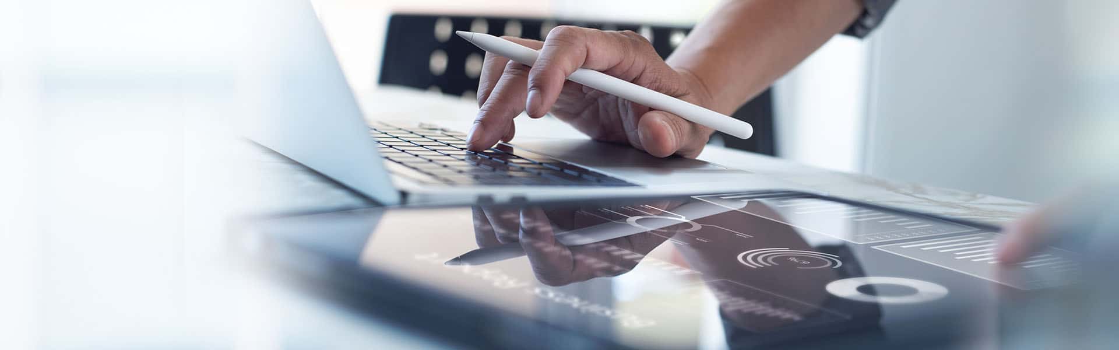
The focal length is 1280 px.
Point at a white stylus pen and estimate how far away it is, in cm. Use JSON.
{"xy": [616, 87], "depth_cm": 66.7}
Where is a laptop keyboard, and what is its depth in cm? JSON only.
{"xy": [472, 165], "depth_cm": 61.8}
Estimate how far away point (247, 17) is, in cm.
55.3
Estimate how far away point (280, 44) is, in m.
0.562
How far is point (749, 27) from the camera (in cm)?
87.8
